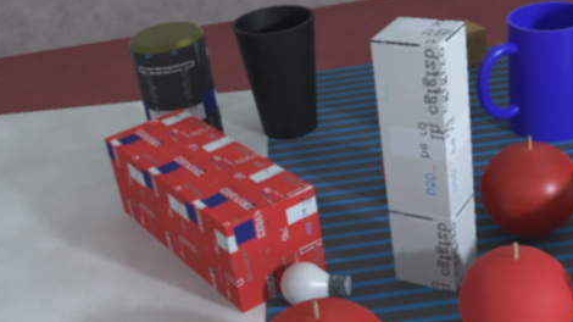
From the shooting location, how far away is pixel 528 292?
0.506 meters

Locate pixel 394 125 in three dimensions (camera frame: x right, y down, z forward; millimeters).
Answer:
(68, -23, 566)

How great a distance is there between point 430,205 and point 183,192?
0.177m

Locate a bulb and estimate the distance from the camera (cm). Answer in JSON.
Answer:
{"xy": [312, 283], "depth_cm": 60.1}

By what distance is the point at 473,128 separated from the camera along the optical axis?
2.666ft

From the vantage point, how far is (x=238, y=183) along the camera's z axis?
638mm

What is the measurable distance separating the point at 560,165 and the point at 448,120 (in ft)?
0.389

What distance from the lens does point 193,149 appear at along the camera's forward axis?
27.42 inches

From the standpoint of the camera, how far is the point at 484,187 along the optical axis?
64.0cm

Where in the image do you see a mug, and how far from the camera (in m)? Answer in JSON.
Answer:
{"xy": [545, 71], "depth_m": 0.740}

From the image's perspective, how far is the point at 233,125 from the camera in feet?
2.937

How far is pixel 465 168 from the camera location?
0.586m

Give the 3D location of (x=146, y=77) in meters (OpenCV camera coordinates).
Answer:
(-0.120, -0.072, 0.780)

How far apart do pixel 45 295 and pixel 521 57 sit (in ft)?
1.402

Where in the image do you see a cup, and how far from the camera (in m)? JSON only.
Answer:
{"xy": [281, 67], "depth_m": 0.805}

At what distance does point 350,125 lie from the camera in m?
0.856
